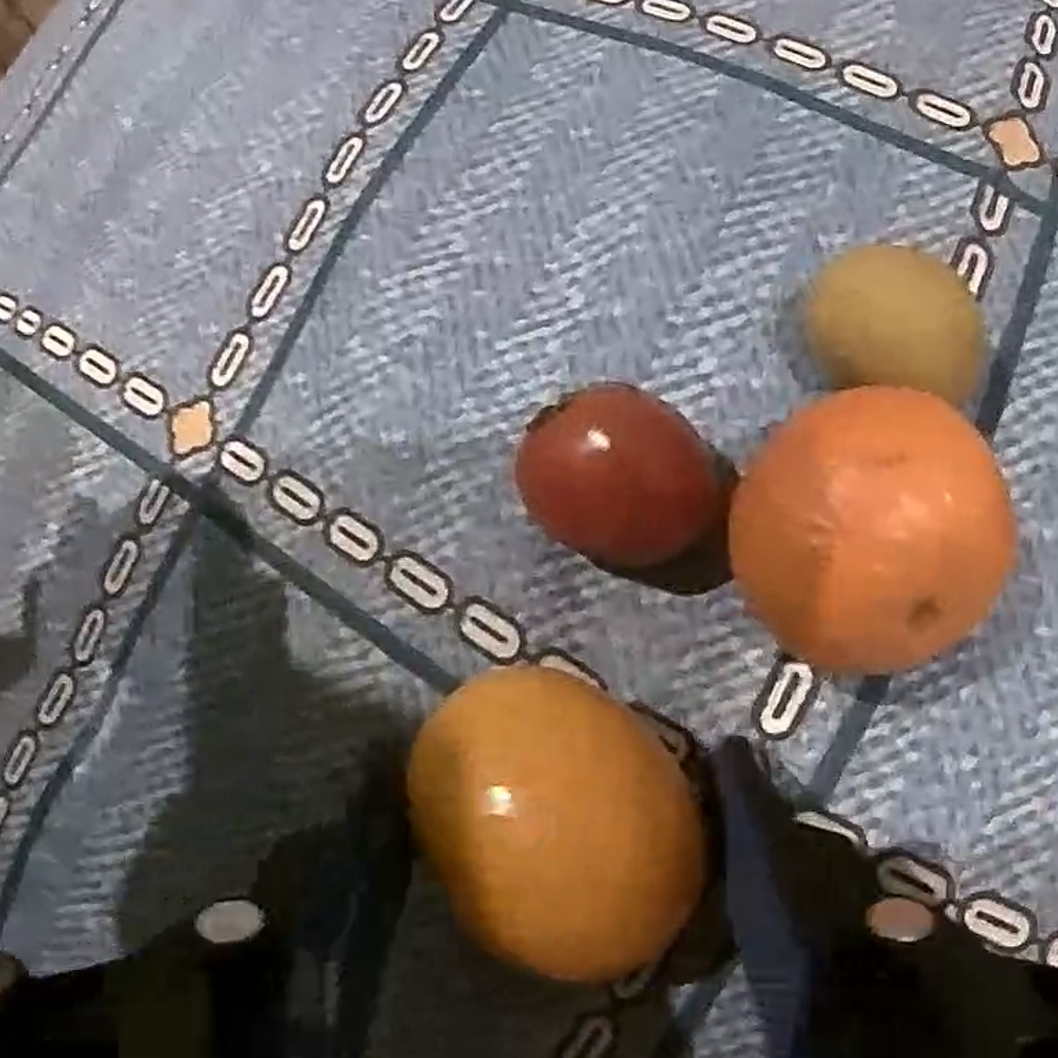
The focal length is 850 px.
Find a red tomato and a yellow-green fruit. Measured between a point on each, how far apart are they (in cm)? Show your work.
Red tomato: at (620, 474), depth: about 11.8 cm
Yellow-green fruit: at (898, 321), depth: about 11.4 cm
Gap in the image plane: about 4.7 cm
Depth gap = 11.8 - 11.4 = 0.4 cm
Straight-line distance = sqrt(gap in the image plane^2 + depth gap^2) = sqrt(4.7^2 + 0.4^2) = 4.7 cm
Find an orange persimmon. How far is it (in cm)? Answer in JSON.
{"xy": [558, 817], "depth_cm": 9.8}
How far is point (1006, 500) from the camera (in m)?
0.098
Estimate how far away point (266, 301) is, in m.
0.165
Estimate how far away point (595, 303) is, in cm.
14.7
